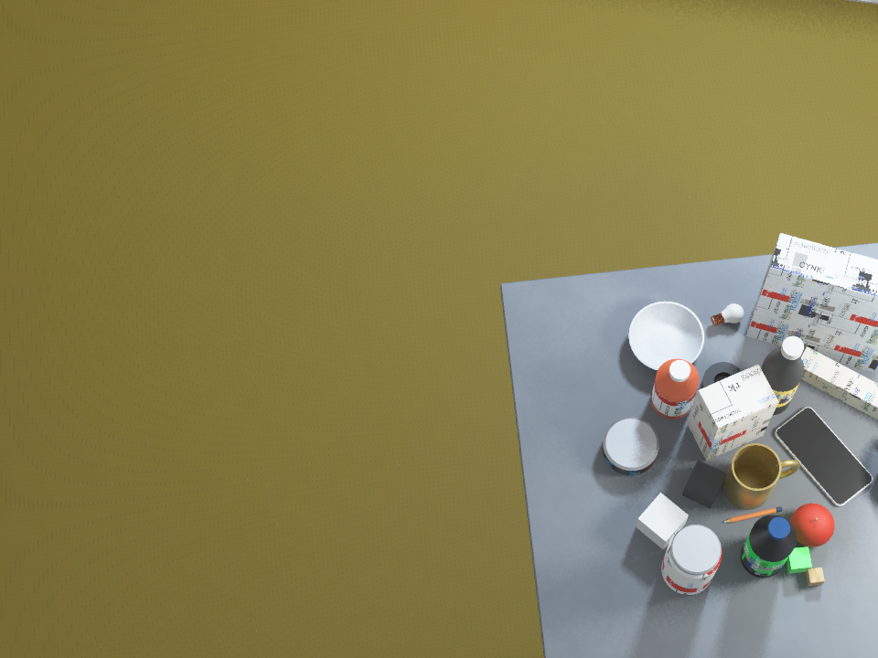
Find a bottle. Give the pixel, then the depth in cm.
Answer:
[768,546], 233.8 cm

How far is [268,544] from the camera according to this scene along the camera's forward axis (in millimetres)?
3348

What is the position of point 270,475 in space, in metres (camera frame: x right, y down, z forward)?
(-0.345, 0.300, 3.398)

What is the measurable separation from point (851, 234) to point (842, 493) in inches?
45.00

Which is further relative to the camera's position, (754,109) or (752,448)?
(754,109)

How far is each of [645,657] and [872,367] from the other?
1.868 ft

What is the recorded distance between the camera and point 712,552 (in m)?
2.34

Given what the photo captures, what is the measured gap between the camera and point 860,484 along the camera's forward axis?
8.217 ft

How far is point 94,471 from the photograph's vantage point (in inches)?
134.63

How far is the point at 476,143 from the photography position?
3.64 meters

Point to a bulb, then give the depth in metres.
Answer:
(728,315), 2.591 metres

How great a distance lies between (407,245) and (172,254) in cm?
50.7

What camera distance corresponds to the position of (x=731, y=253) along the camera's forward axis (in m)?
3.52

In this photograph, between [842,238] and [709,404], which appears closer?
[709,404]

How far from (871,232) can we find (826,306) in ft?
3.88

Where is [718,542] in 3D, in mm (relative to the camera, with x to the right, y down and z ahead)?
(394, 301, 2349)

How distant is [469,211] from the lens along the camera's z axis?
358.2 cm

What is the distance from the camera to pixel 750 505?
2486 mm
